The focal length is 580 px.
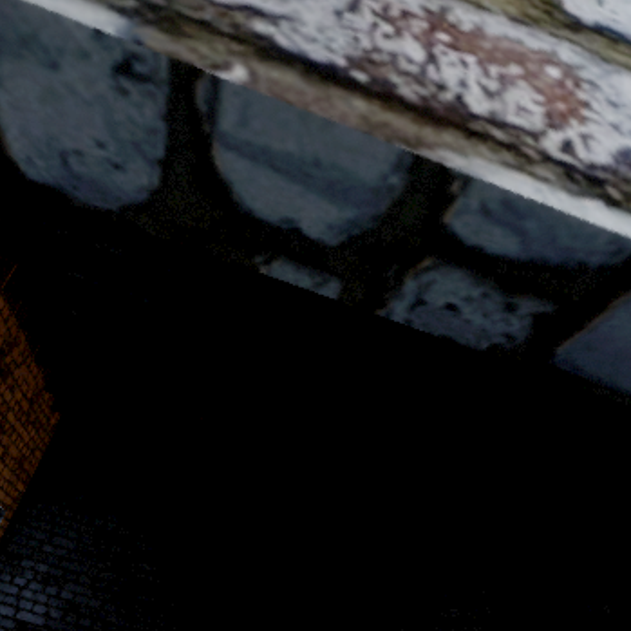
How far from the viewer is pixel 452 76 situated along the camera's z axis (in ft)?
2.12

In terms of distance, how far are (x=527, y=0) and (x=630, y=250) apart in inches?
14.4

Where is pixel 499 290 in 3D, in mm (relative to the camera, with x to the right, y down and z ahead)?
(230, -30, 721)

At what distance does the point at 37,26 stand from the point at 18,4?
0.07 ft

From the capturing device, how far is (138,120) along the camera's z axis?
636 millimetres

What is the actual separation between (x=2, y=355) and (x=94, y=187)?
13021 mm

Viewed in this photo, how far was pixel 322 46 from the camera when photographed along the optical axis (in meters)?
0.62

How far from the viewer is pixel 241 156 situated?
642 millimetres

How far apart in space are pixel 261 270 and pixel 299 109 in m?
0.29

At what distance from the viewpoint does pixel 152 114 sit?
0.62 metres

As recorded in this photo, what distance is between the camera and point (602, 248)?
62cm

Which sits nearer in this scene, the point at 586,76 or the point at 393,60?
the point at 393,60

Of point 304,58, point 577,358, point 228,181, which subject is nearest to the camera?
point 304,58

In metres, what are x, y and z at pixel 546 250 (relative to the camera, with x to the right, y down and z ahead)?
(0.26, -0.07, 0.64)

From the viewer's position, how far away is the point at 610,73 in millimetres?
723

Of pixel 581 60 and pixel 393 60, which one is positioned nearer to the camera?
pixel 393 60

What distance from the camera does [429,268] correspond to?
72cm

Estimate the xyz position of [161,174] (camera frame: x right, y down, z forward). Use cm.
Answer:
(-18, -17, 70)

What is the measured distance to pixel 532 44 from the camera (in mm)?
710

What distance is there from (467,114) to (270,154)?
214 millimetres

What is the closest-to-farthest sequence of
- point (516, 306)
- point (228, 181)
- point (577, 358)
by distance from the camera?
point (228, 181)
point (516, 306)
point (577, 358)

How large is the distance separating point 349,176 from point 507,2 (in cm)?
34
